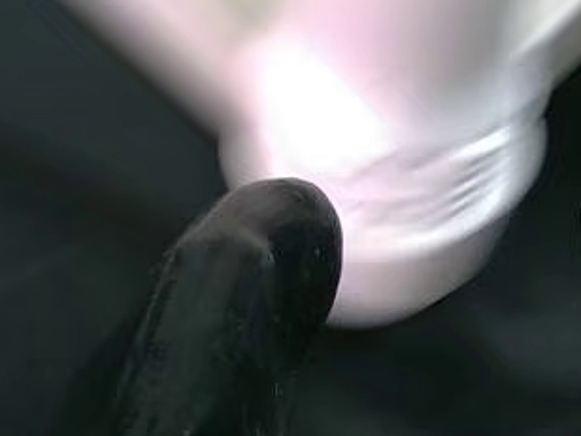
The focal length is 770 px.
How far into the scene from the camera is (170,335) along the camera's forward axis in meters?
0.067

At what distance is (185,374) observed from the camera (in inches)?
2.51

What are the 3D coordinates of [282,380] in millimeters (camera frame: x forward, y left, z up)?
(78, 1, -16)

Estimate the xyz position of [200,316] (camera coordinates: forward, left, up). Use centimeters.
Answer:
(6.8, 0.7, -0.8)

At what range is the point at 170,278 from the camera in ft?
0.242

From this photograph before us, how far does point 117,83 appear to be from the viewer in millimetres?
179

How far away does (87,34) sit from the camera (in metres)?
0.186

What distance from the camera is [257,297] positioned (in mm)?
71

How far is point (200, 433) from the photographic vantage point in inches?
2.39

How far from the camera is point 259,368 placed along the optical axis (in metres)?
0.071

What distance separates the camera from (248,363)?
0.068 metres
